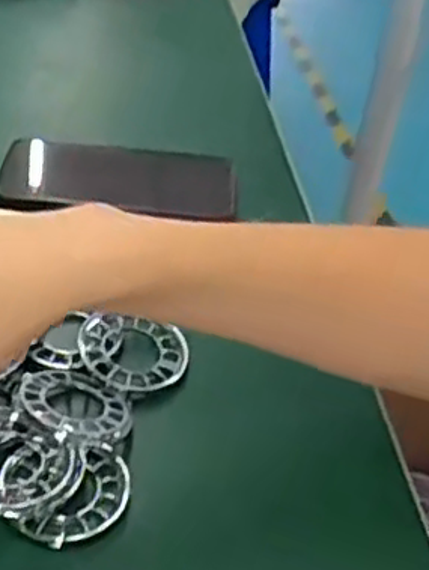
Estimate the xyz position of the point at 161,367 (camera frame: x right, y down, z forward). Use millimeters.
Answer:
(-28, 43, 465)

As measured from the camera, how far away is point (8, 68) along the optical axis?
2.899 feet

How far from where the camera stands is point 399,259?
384 mm

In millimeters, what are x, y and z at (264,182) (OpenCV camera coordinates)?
(51, -107, 914)

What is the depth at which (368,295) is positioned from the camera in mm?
372

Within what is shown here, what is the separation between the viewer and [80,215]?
1.143 ft

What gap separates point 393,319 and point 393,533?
9.9 cm

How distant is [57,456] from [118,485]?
31mm

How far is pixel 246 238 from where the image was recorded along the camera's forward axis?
1.219 ft

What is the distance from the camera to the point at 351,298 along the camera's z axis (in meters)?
0.37

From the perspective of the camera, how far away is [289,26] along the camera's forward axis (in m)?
2.79

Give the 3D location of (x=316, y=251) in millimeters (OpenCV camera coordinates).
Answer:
(43, -14, 376)

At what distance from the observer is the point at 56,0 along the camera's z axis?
2.870 ft

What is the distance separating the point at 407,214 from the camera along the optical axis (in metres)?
2.63
